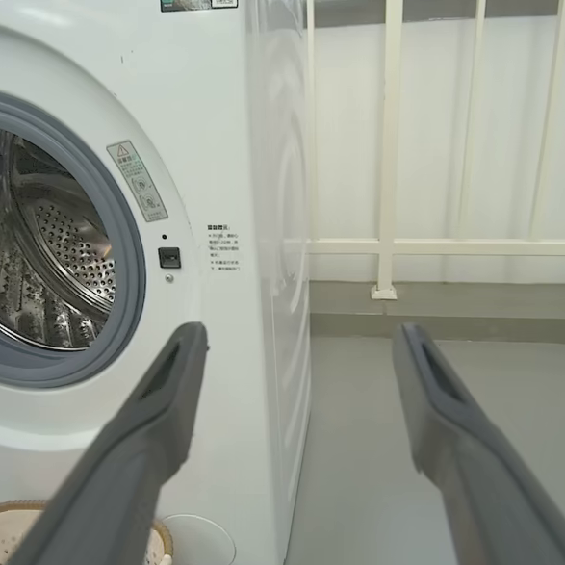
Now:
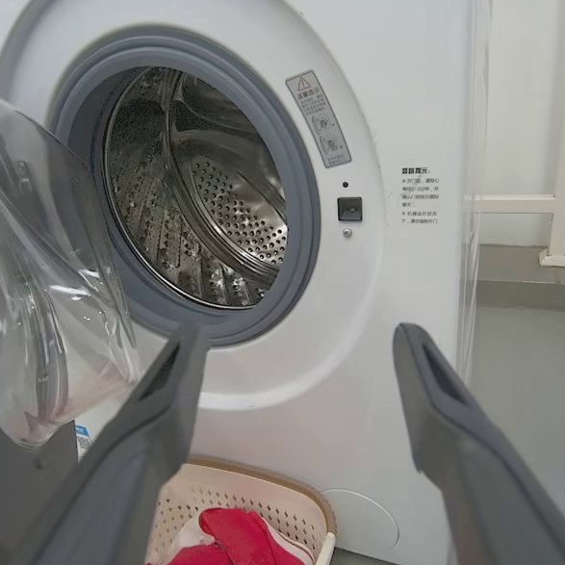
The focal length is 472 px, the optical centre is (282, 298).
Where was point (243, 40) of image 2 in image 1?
[66, 110]
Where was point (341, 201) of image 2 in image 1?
[161, 251]
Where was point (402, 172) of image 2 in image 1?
[208, 228]
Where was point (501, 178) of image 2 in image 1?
[338, 223]
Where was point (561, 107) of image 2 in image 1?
[381, 164]
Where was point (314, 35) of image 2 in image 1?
[127, 112]
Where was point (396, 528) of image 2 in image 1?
[232, 544]
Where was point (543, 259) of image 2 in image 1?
[373, 293]
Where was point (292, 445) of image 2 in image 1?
hidden
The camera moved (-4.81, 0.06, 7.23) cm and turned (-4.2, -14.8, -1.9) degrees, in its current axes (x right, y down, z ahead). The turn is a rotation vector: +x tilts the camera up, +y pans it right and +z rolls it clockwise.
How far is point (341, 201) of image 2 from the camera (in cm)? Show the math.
In image 1: (161, 251)
Lens distortion: small
Corrected for the turn = (161, 251) rotated by (4.2, 14.8, 1.9) degrees = (287, 216)
Parallax in x = 287 - 341 = -54 px
Pixels from centre = 287 - 282 = 5 px
Depth = (focal length · move right - pixels from centre · move ahead) / parallax = (472 · (-4.81) - 5 · 7.23) / (-54) = (-2270.32 - 36.15) / (-54) = -2306.47 / (-54) = 42.7 cm
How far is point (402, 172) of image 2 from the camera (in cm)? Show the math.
In image 1: (208, 228)
Lens distortion: small
Corrected for the turn = (208, 228) rotated by (4.2, 14.8, 1.9) degrees = (334, 192)
Parallax in x = 334 - 402 = -68 px
Pixels from centre = 334 - 282 = 52 px
Depth = (focal length · move right - pixels from centre · move ahead) / parallax = (472 · (-4.81) - 52 · 7.23) / (-68) = (-2270.32 - 375.96) / (-68) = -2646.28 / (-68) = 38.9 cm
